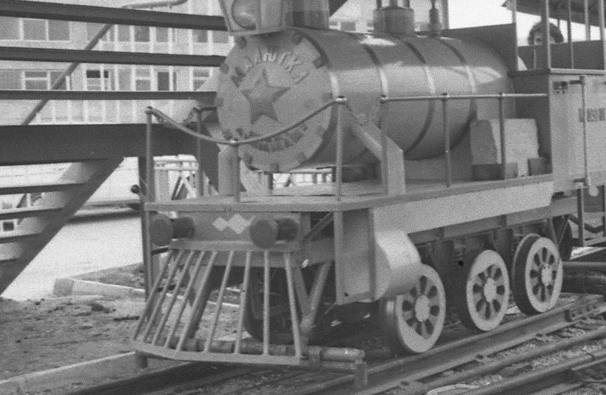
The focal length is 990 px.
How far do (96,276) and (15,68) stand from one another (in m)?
11.1

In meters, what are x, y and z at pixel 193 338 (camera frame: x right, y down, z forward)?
(-0.73, 0.96, 7.13)

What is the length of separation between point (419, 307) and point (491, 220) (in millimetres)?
1208

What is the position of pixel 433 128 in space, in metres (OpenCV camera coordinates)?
(1.10, -0.58, 8.29)

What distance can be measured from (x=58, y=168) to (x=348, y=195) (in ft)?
53.1

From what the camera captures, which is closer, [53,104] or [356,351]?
[356,351]

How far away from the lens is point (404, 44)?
26.8 ft

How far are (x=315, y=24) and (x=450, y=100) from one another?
1412mm

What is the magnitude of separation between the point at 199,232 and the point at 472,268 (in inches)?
88.6

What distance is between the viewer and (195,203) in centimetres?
741

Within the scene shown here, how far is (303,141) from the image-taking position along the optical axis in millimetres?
7399

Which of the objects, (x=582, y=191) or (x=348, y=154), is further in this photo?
(x=582, y=191)

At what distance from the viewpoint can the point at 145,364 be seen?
24.7ft

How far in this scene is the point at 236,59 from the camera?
7816mm

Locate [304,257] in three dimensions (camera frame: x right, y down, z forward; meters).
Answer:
(0.02, 0.40, 6.91)

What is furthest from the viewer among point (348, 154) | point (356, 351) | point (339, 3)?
point (339, 3)

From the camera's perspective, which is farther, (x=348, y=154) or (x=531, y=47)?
(x=531, y=47)

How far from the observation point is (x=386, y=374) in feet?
23.2

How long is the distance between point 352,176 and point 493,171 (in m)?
1.24

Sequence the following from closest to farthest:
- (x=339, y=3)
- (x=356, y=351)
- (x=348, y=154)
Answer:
(x=356, y=351), (x=348, y=154), (x=339, y=3)

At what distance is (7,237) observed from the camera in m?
10.6

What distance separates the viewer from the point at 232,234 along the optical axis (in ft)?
23.6

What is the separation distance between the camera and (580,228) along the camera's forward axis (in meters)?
9.61
